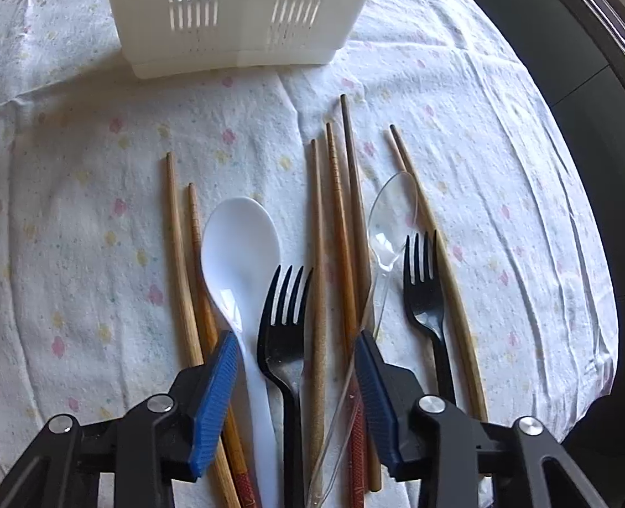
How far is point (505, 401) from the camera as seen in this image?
0.185 meters

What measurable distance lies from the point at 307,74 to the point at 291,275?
0.421ft

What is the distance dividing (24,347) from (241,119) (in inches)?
6.75

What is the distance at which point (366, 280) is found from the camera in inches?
6.86

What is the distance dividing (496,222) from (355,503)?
19.7cm

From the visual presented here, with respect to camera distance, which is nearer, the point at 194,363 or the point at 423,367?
the point at 194,363

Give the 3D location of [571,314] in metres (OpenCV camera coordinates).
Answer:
(0.214, 0.049, 0.218)

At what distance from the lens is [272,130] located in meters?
0.180

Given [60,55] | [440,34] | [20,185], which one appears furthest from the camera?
[440,34]

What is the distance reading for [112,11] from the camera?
0.365 feet

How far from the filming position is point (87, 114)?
155 millimetres

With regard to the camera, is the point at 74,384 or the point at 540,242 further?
the point at 540,242

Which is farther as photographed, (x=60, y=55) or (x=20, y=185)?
(x=60, y=55)

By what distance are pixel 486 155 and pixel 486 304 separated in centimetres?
11.0

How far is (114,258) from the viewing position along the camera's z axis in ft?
0.478

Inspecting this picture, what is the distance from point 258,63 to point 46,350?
202 millimetres

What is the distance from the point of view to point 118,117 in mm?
160

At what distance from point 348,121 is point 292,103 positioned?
0.113 ft

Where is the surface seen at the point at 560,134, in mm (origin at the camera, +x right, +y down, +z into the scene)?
(257, -122, 266)

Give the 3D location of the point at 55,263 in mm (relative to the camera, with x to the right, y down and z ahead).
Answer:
(-129, 5, 136)

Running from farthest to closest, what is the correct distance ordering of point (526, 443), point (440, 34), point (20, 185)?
point (440, 34) → point (20, 185) → point (526, 443)

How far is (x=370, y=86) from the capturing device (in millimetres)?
205

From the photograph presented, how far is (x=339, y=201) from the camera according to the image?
0.584 ft
